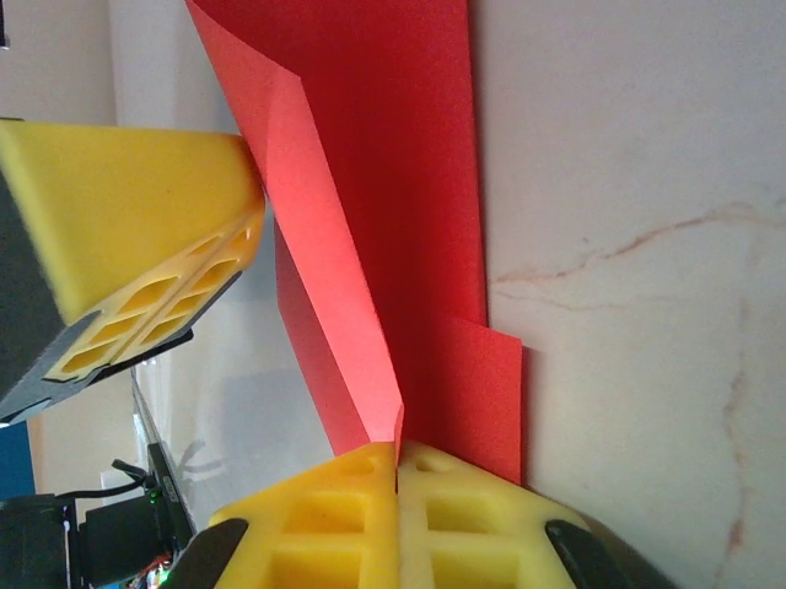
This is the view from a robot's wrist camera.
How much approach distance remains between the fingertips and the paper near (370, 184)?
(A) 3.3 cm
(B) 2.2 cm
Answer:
B
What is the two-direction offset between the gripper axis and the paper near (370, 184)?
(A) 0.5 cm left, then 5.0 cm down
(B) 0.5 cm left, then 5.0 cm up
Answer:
B
